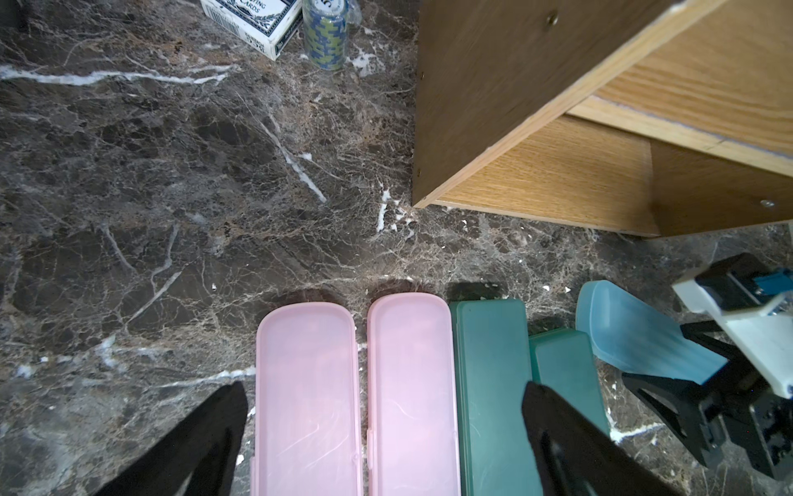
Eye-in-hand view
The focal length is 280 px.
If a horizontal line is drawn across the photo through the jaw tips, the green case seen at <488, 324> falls above it.
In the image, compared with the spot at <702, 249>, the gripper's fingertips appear lower.
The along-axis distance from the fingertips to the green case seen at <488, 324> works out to 12.8 centimetres.
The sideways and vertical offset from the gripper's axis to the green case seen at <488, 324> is 8.8 centimetres right and 8.7 centimetres down.
